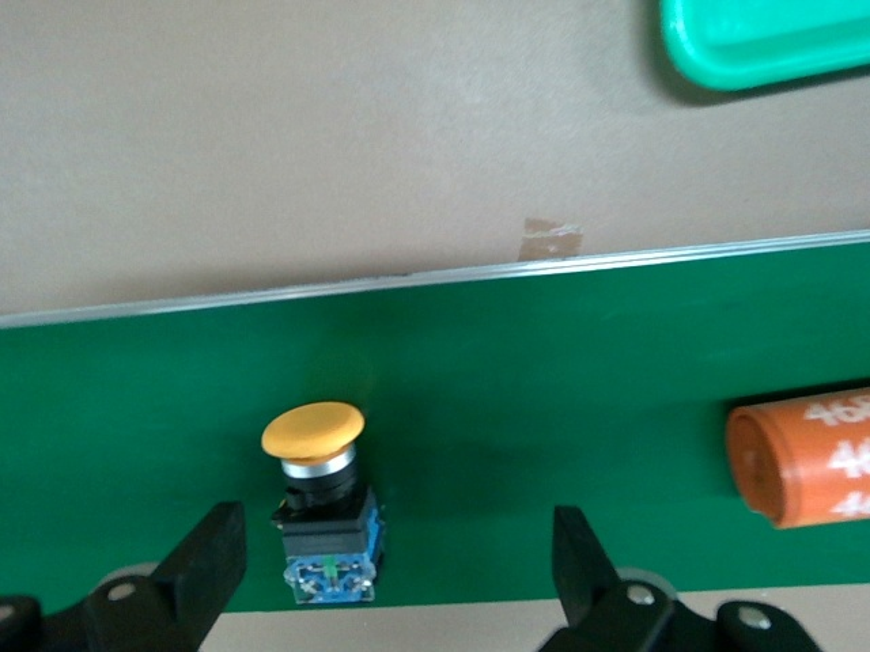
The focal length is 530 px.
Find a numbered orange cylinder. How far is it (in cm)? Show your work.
Position in the image: (804, 461)
Opposite edges: (795, 398), (811, 525)
Size in pixels = sqrt((811 - 795)^2 + (525 - 398)^2) = 128 px
True size ≈ 4.5 cm
Depth = focal length * true size / size in pixels = 530 * 4.5 / 128 = 18.6 cm
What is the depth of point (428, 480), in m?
0.222
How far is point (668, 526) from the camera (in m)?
0.222
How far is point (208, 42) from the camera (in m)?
0.251
